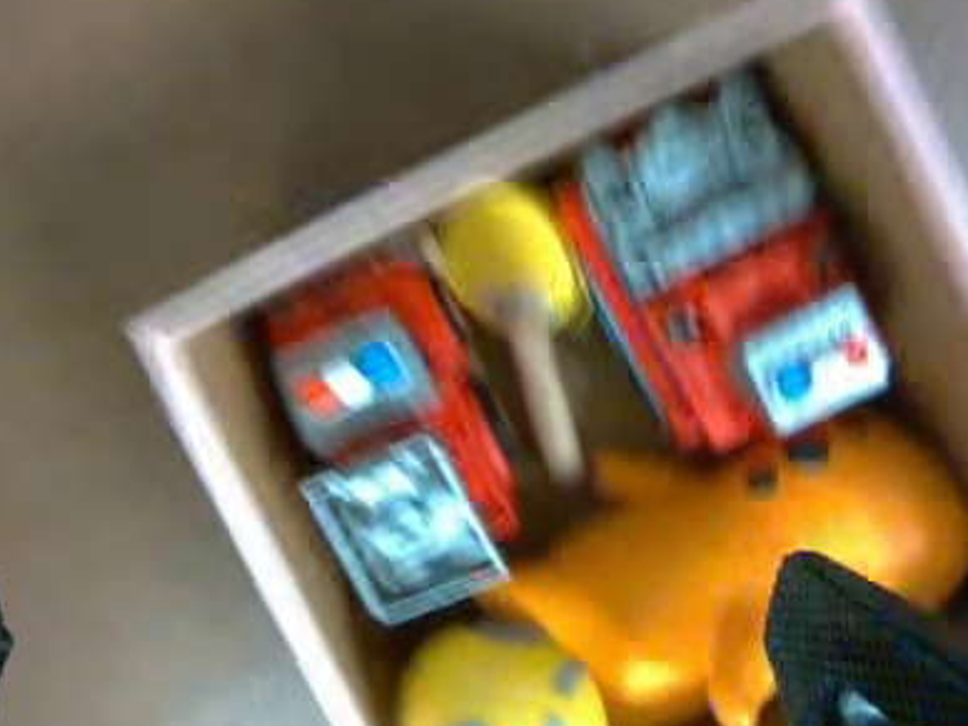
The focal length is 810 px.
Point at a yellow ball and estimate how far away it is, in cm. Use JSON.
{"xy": [497, 689], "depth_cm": 21.6}
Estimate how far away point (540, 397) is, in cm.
28.0
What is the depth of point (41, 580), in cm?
33.2
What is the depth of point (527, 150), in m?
0.201
